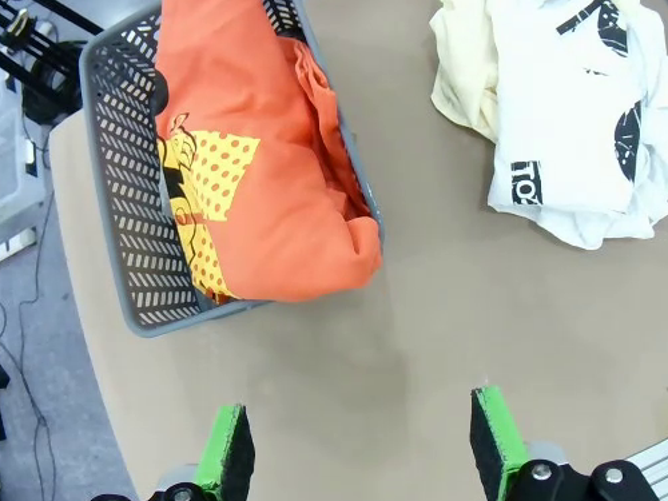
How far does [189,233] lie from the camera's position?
17.56 inches

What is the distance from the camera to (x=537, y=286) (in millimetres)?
436

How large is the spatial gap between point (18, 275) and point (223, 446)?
1.89 m

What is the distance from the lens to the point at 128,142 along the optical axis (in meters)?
0.46

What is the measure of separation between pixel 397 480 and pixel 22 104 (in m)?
1.93

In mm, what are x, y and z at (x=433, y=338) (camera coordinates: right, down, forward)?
(95, 84, 450)

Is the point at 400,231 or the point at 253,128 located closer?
the point at 253,128

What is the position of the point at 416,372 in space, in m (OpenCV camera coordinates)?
(0.079, 0.116, 0.449)

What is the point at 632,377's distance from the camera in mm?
408

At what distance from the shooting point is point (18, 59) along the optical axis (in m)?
1.74

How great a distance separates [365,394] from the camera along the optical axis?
0.46m

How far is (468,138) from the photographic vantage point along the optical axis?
1.519 feet

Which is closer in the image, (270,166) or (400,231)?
(270,166)

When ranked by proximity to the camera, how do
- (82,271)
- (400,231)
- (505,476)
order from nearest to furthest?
(505,476)
(400,231)
(82,271)

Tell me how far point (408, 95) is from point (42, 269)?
159.6 cm

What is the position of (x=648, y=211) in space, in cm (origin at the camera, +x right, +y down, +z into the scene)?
(30.5, -4.0, 39.9)

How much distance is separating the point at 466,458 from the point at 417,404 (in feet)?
0.25

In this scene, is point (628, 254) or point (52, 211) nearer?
point (628, 254)

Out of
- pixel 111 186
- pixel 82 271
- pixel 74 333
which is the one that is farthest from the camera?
pixel 74 333

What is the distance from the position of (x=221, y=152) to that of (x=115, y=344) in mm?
286

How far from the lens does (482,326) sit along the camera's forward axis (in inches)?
17.41

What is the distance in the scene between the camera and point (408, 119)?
47.7 cm

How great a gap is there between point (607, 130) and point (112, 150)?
17.82 inches
